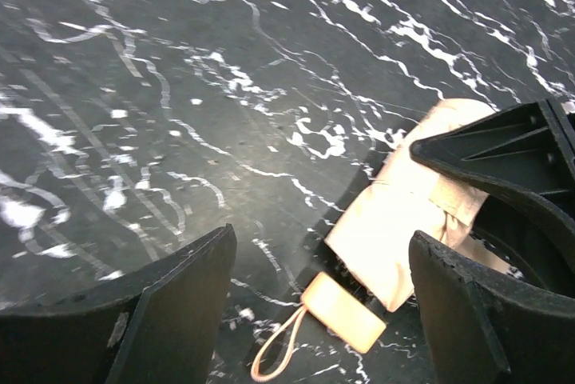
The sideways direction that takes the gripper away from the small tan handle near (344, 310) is left.
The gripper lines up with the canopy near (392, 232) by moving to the right.
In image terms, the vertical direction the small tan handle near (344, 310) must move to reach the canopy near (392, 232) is up.
